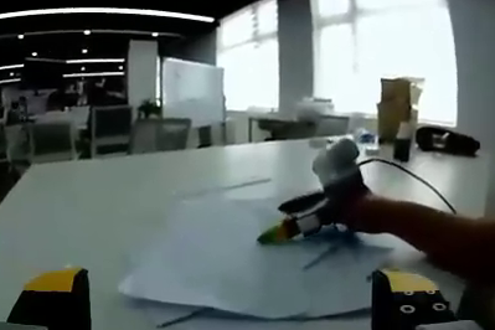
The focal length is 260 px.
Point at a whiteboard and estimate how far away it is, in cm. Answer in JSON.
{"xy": [192, 86], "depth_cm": 229.1}
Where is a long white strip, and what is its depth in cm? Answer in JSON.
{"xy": [68, 9], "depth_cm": 297.6}
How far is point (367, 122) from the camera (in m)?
2.331
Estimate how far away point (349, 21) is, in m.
2.456
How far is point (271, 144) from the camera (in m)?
1.406
